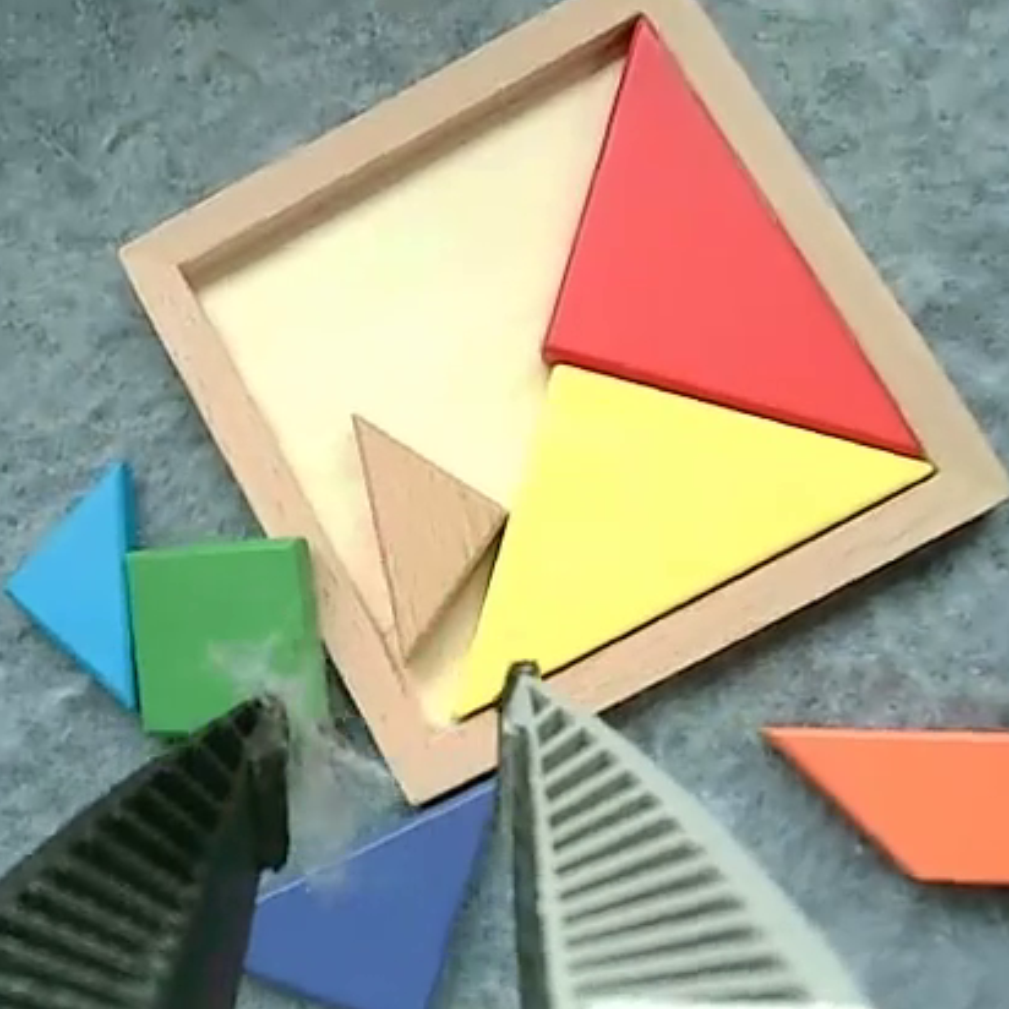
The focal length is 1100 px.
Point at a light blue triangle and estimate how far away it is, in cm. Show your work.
Pixel: (69, 586)
Opposite edges: (8, 586), (126, 586)
Apparent span = 126 − 8 = 118 px
Real span ≈ 2.2 cm
Distance = focal length × real span ÷ apparent span = 1100 × 2.2 ÷ 118 = 20.5 cm
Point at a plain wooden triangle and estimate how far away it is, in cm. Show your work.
Pixel: (434, 522)
Opposite edges: (379, 536), (503, 509)
Apparent span = √((503 − 379)² + (536 − 509)²) = 127 px
Real span ≈ 2.3 cm
Distance = focal length × real span ÷ apparent span = 1100 × 2.3 ÷ 127 = 19.9 cm
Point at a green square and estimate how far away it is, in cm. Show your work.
Pixel: (224, 611)
Opposite edges: (136, 644), (317, 627)
Apparent span = √((317 − 136)² + (644 − 627)²) = 182 px
Real span ≈ 3.5 cm
Distance = focal length × real span ÷ apparent span = 1100 × 3.5 ÷ 182 = 21.2 cm
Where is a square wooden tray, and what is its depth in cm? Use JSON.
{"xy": [380, 268], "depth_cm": 21.6}
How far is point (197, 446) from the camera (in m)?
0.218
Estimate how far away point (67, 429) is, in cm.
22.1
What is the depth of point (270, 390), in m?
0.216
